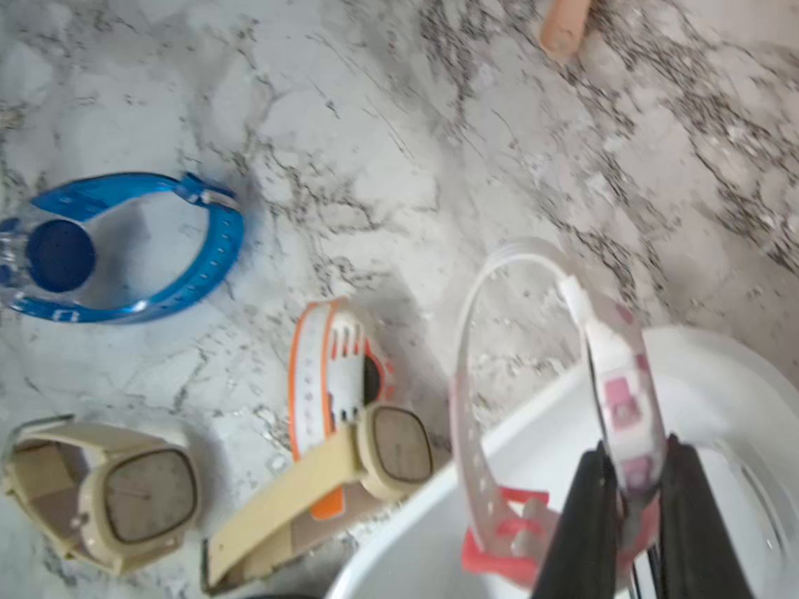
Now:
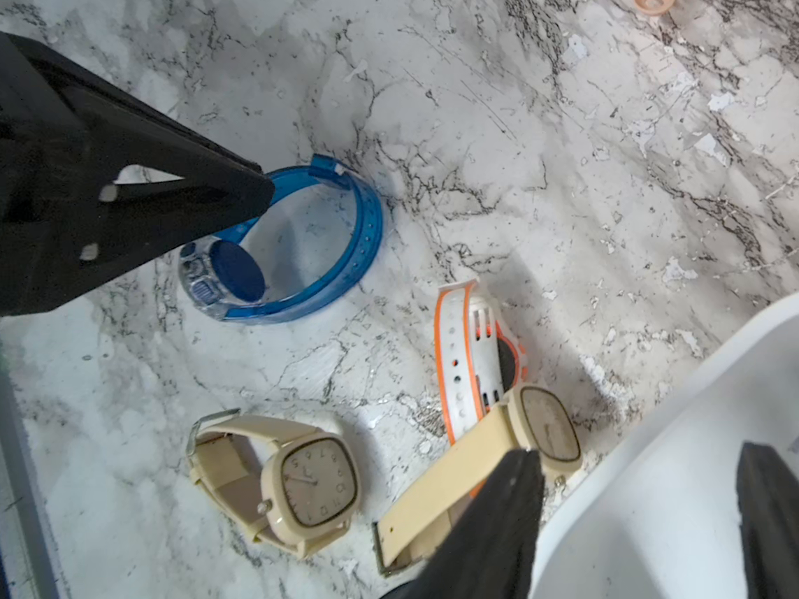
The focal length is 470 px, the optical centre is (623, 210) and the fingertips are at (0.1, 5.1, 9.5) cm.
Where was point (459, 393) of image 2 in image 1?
[309, 411]
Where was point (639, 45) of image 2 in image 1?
[546, 82]
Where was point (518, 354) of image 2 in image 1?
[385, 373]
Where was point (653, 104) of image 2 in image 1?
[551, 139]
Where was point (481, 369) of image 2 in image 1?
[338, 387]
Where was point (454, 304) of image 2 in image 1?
[317, 320]
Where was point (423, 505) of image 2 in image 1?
[255, 523]
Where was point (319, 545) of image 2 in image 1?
[140, 563]
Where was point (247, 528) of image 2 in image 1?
[61, 544]
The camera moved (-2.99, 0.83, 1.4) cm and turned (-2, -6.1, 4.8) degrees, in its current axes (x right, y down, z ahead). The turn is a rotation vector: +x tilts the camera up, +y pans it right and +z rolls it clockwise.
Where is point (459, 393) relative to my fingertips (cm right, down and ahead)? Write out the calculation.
Same point in image 1: (309, 411)
Lens distortion: small
With the camera's turn undone = (309, 411) rotated by (2, 6.1, -4.8) degrees = (396, 402)
Disparity in x = 396 − 459 = -63 px
Pixels from centre = 396 − 623 = -227 px
Depth = (focal length × move right − pixels from centre × move ahead) / disparity = (470 × (-2.99) − (-227) × 1.4) / (-63) = (-1405.3 − (-317.8)) / (-63) = -1087.5 / (-63) = 17.3 cm
Right of the camera ≈ -6.1 cm
Down from the camera ≈ 6.3 cm
Offset = (right, down, depth) − fingertips = (-6.1, 6.3, 17.3) − (0.1, 5.1, 9.5) = (-6.2, 1.2, 7.8) cm
Would closing now pinch that exact spot? no
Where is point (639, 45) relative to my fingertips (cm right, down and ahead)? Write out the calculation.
Same point in image 1: (546, 82)
Lens distortion: small
With the camera's turn undone = (546, 82) rotated by (2, 6.1, -4.8) degrees = (585, 71)
Disparity in x = 585 − 639 = -54 px
Pixels from centre = 585 − 623 = -38 px
Depth = (focal length × move right − pixels from centre × move ahead) / disparity = (470 × (-2.99) − (-38) × 1.4) / (-54) = (-1405.3 − (-53.2)) / (-54) = -1352.1 / (-54) = 25.0 cm
Right of the camera ≈ 0.9 cm
Down from the camera ≈ -8.1 cm
Offset = (right, down, depth) − fingertips = (0.9, -8.1, 25.0) − (0.1, 5.1, 9.5) = (0.8, -13.2, 15.5) cm
Would closing now pinch that exact spot? no
